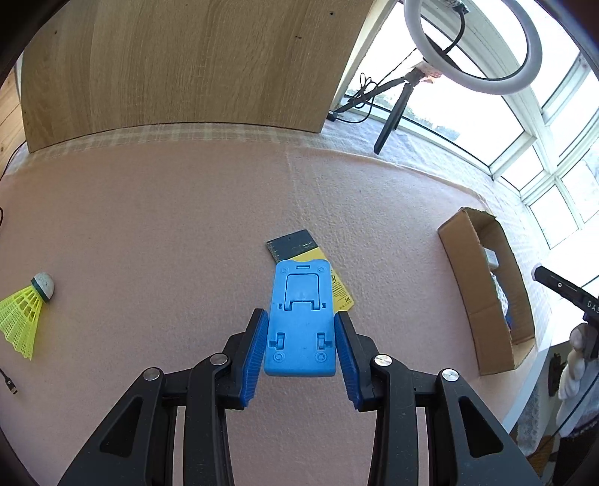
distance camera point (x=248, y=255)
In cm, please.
20.8cm
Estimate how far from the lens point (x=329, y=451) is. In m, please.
0.144m
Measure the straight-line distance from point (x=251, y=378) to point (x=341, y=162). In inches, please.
12.5in
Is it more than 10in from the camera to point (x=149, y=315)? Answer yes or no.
no
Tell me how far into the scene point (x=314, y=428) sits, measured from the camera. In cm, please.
15.3cm
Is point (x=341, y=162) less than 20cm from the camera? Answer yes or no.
no
